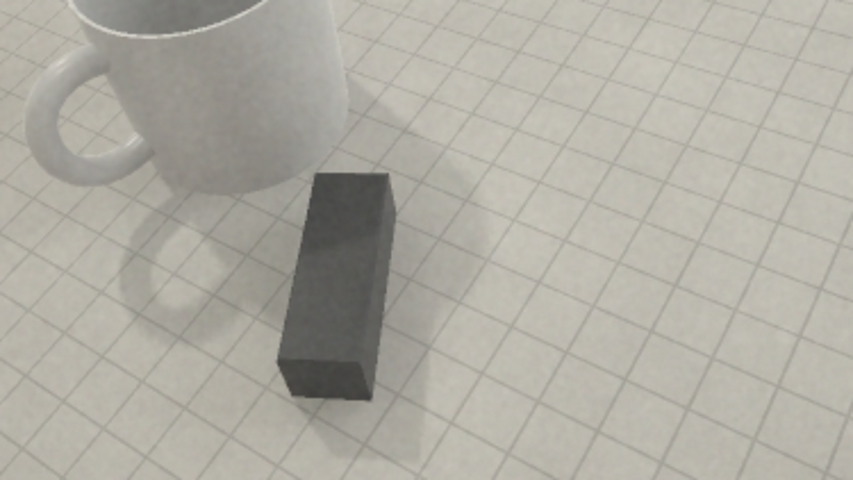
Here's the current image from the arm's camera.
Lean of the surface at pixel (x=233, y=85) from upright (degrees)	0°
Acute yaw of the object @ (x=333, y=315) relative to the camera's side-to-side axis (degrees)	85°
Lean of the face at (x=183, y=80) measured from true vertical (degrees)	0°
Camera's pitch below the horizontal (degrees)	54°
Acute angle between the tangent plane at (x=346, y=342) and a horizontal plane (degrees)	0°
